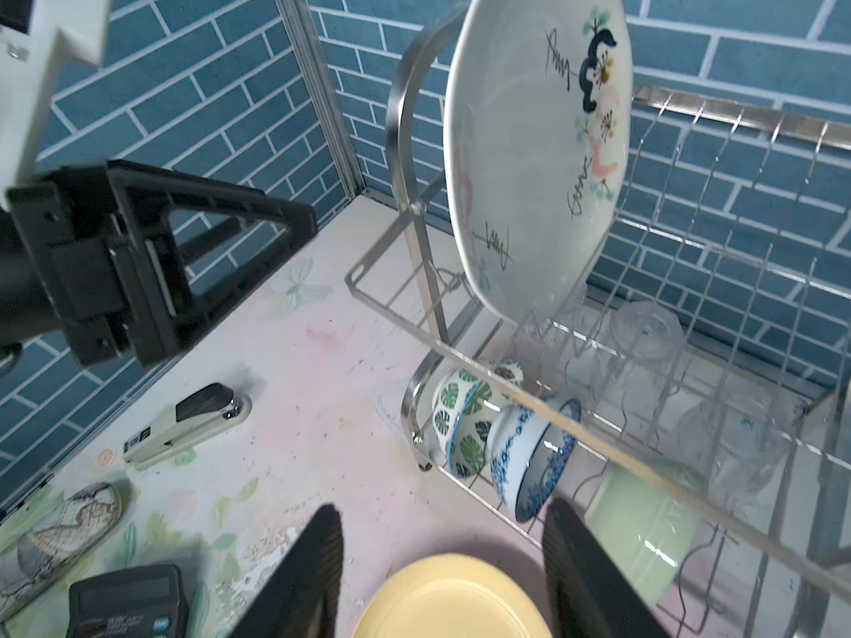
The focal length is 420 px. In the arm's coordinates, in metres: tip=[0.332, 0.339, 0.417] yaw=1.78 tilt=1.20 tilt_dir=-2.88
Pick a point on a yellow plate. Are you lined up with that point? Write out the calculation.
Yellow plate: at (448, 595)
Going straight down, the gripper lands: below the picture
Error right in the picture ≈ -0.033 m
Error up in the picture ≈ 0.032 m
Picture right, in the arm's axes = (cos(yaw), sin(yaw)) = (cos(1.78), sin(1.78)) = (-0.208, 0.978)
Picture up, in the arm's axes = (-sin(yaw), cos(yaw)) = (-0.978, -0.208)
Move = error right · picture right + error up · picture up = -0.033 · (-0.208, 0.978) + 0.032 · (-0.978, -0.208) = (-0.024, -0.039) m
New position = tip + move = (0.332, 0.339) + (-0.024, -0.039) = (0.308, 0.300) m
Distance to move = √((-0.024)² + (-0.039)²) = 0.046 m
Lined up (within 0.02 m)? 0.046 ≥ 0.02, so no
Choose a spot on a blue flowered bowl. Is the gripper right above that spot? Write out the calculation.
Blue flowered bowl: at (531, 445)
Going straight down, the gripper lands: below the picture
Error right in the picture ≈ 0.053 m
Error up in the picture ≈ 0.113 m
Picture right, in the arm's axes = (cos(yaw), sin(yaw)) = (cos(1.78), sin(1.78)) = (-0.208, 0.978)
Picture up, in the arm's axes = (-sin(yaw), cos(yaw)) = (-0.978, -0.208)
Move = error right · picture right + error up · picture up = 0.053 · (-0.208, 0.978) + 0.113 · (-0.978, -0.208) = (-0.122, 0.028) m
New position = tip + move = (0.332, 0.339) + (-0.122, 0.028) = (0.210, 0.367) m
Distance to move = √((-0.122)² + 0.028²) = 0.125 m
Lined up (within 0.02 m)? 0.125 ≥ 0.02, so no
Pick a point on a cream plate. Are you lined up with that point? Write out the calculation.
Cream plate: at (539, 87)
Going straight down, the gripper lands: below the picture
Error right in the picture ≈ 0.061 m
Error up in the picture ≈ 0.209 m
Picture right, in the arm's axes = (cos(yaw), sin(yaw)) = (cos(1.78), sin(1.78)) = (-0.208, 0.978)
Picture up, in the arm's axes = (-sin(yaw), cos(yaw)) = (-0.978, -0.208)
Move = error right · picture right + error up · picture up = 0.061 · (-0.208, 0.978) + 0.209 · (-0.978, -0.208) = (-0.217, 0.016) m
New position = tip + move = (0.332, 0.339) + (-0.217, 0.016) = (0.115, 0.355) m
Distance to move = √((-0.217)² + 0.016²) = 0.218 m
Lined up (within 0.02 m)? 0.218 ≥ 0.02, so no
